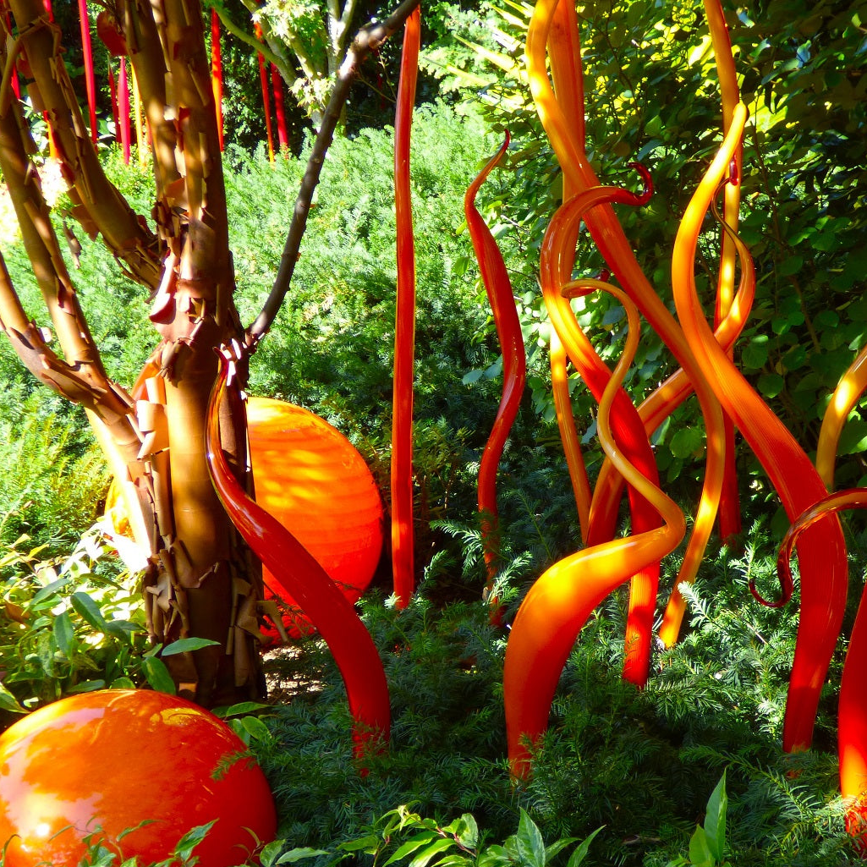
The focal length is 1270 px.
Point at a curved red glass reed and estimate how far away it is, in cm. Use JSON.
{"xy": [772, 461], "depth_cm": 233.8}
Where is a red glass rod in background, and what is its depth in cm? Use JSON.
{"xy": [404, 332], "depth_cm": 330.3}
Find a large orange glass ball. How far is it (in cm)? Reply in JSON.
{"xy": [108, 790], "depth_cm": 245.7}
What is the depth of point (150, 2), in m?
2.732
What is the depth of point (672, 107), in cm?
355.2
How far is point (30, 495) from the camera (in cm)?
466.3
